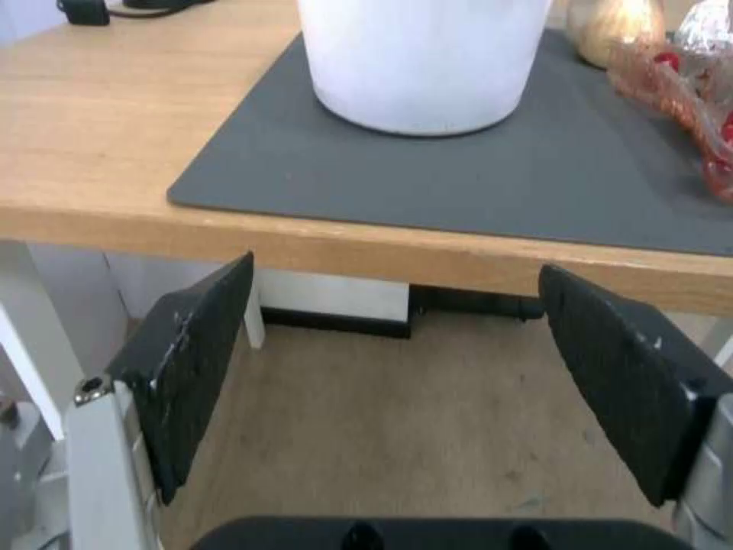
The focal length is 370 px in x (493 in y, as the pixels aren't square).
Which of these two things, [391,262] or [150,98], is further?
[150,98]

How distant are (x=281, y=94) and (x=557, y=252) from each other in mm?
260

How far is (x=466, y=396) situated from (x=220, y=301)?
104.0cm

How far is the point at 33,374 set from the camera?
0.416 meters

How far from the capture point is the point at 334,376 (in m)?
1.113

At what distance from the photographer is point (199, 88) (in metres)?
0.367

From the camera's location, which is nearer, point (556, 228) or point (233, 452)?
point (556, 228)

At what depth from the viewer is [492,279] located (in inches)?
8.43

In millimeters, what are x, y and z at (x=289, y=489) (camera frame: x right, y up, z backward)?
(-188, -389, -913)

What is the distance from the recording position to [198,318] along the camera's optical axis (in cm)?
9.1

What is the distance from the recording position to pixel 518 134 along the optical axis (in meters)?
0.294

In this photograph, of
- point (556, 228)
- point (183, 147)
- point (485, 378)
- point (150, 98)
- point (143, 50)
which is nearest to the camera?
point (556, 228)

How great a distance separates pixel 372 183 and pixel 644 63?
0.242 metres

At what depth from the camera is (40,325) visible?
416 mm

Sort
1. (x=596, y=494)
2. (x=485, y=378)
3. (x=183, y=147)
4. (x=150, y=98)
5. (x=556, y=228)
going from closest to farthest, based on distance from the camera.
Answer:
(x=556, y=228)
(x=183, y=147)
(x=150, y=98)
(x=596, y=494)
(x=485, y=378)

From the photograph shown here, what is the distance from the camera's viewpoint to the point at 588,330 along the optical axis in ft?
0.333

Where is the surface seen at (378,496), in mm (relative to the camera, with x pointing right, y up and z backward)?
(30, -396, -898)

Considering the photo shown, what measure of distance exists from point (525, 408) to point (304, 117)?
95.4 centimetres

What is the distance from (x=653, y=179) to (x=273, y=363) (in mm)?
1046

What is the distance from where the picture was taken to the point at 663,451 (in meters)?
0.079

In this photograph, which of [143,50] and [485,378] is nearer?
[143,50]

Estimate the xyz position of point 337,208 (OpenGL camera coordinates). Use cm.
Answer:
(-1.7, 3.2, -23.1)

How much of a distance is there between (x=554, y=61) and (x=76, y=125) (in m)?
0.469
